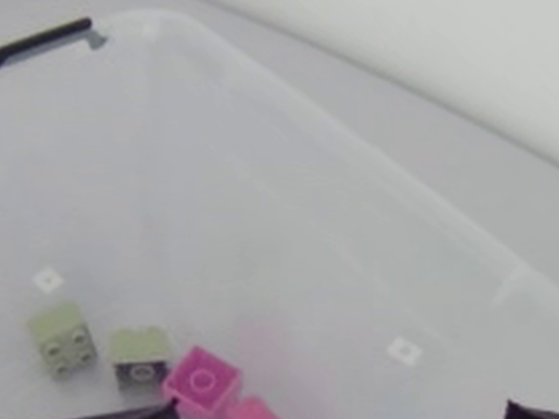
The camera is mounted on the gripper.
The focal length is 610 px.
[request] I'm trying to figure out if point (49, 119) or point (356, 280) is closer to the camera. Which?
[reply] Point (356, 280).
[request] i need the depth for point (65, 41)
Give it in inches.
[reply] 10.2 inches or so.
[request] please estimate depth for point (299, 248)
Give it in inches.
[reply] It's roughly 9.8 inches from the lens.
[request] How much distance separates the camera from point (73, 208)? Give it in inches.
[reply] That's 12.1 inches.
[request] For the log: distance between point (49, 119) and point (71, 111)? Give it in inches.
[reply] Just about 0.4 inches.
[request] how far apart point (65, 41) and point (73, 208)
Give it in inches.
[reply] My estimate is 3.5 inches.
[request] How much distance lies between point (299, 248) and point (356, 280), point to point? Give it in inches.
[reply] Straight line: 1.2 inches.
